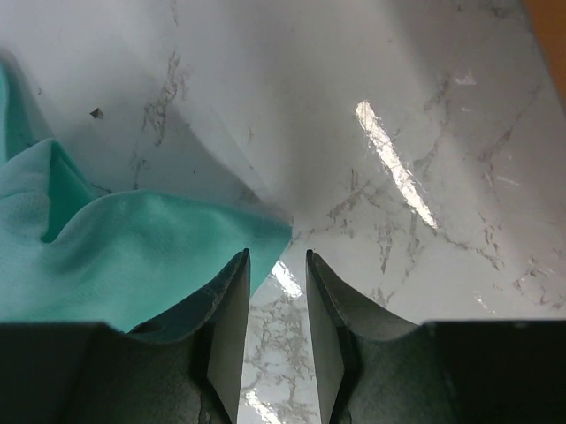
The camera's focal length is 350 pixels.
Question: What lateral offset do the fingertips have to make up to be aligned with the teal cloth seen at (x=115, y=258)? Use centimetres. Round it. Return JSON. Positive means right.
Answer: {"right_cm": -7}

